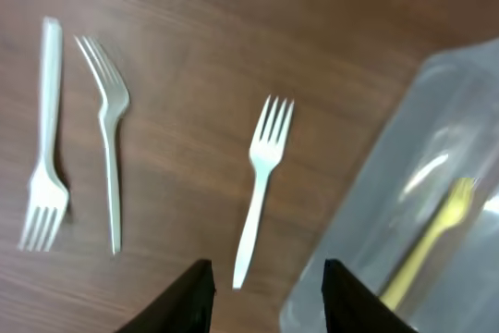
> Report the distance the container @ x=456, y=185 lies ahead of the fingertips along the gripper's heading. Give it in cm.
Roughly 17.4 cm ahead of the tips.
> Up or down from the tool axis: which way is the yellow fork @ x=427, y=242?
Move the gripper down.
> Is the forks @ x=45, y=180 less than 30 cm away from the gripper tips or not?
Yes
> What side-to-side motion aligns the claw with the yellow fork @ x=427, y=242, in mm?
My estimate is 155 mm right.
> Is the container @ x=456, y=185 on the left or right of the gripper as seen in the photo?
Right, I think.
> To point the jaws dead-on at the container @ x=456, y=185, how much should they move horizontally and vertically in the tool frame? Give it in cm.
Move the gripper 17.4 cm right and 6.7 cm down.
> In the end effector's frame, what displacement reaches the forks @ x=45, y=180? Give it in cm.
The TCP reaches the forks @ x=45, y=180 after a tool-frame translation of 17.5 cm left, 3.9 cm down and 13.1 cm forward.
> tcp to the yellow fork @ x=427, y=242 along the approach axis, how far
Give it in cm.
16.3 cm in the pointing direction.
